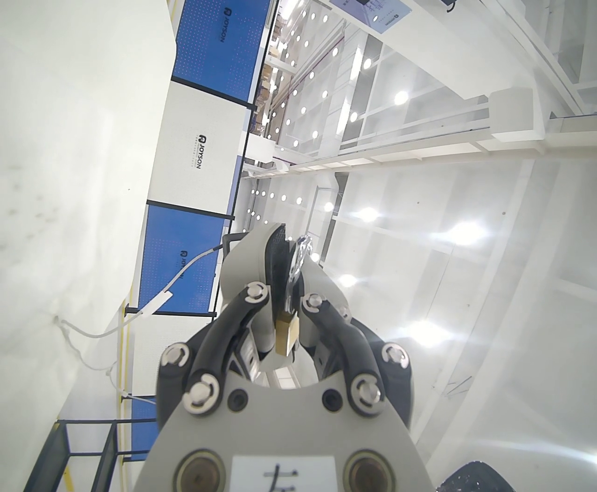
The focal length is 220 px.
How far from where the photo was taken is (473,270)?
5.781 m

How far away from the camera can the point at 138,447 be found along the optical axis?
139.12 inches

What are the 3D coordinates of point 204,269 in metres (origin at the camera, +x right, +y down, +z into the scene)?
(-1.160, 0.324, 3.030)

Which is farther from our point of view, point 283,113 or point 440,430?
point 283,113

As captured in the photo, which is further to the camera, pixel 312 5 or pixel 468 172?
pixel 312 5

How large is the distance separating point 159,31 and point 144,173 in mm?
247

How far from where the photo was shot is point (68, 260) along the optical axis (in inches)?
9.06

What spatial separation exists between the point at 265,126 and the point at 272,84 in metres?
2.413

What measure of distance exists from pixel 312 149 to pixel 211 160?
10.139 metres

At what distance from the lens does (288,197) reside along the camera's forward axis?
1328.2 centimetres

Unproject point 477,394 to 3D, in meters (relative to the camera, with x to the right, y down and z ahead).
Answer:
(4.792, 3.798, 5.279)

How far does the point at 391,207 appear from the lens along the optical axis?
821.6 centimetres

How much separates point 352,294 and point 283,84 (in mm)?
12402

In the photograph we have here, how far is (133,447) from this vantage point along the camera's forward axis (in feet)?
11.474

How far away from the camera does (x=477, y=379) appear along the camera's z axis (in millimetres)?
5353

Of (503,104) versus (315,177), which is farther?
(315,177)

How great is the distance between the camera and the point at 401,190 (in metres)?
7.891

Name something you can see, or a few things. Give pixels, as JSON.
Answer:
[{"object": "silver shackle", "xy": [298, 260]}]
